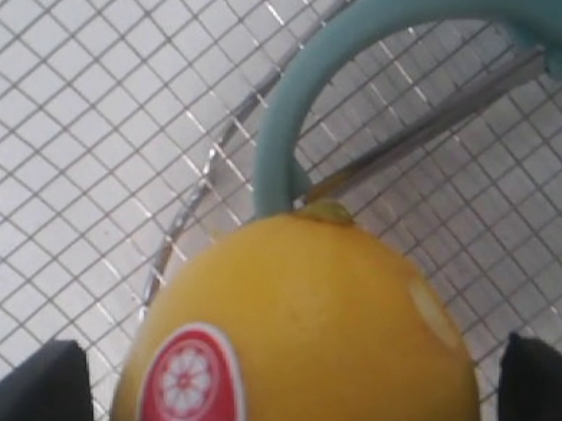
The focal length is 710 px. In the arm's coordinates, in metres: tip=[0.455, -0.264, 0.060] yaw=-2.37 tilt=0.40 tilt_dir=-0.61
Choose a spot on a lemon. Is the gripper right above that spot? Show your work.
Lemon: pixel (296, 391)
Going straight down, the gripper lands at: (296, 389)
Offset right in the picture ≈ 0.001 m
Offset up in the picture ≈ 0.007 m
Picture right, in the arm's axes = (cos(yaw), sin(yaw)) = (cos(-2.37), sin(-2.37)) = (-0.717, -0.697)
Picture up, in the arm's axes = (-sin(yaw), cos(yaw)) = (0.697, -0.717)
Move = offset right × picture right + offset up × picture up = 0.001 × (-0.717, -0.697) + 0.007 × (0.697, -0.717) = (0.004, -0.006) m
New position = tip + move = (0.455, -0.264) + (0.004, -0.006) = (0.459, -0.270) m
Distance to move = √(0.004² + (-0.006)²) = 0.007 m
Lined up (within 0.02 m)? 0.007 < 0.02, so yes
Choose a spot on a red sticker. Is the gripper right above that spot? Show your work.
Red sticker: pixel (190, 413)
Going straight down, the gripper lands at: (296, 389)
Offset right in the picture ≈ -0.011 m
Offset up in the picture ≈ 0.004 m
Picture right, in the arm's axes = (cos(yaw), sin(yaw)) = (cos(-2.37), sin(-2.37)) = (-0.717, -0.697)
Picture up, in the arm's axes = (-sin(yaw), cos(yaw)) = (0.697, -0.717)
Move = offset right × picture right + offset up × picture up = -0.011 × (-0.717, -0.697) + 0.004 × (0.697, -0.717) = (0.011, 0.005) m
New position = tip + move = (0.455, -0.264) + (0.011, 0.005) = (0.466, -0.259) m
Distance to move = √(0.011² + 0.005²) = 0.012 m
Lined up (within 0.02 m)? 0.012 < 0.02, so yes
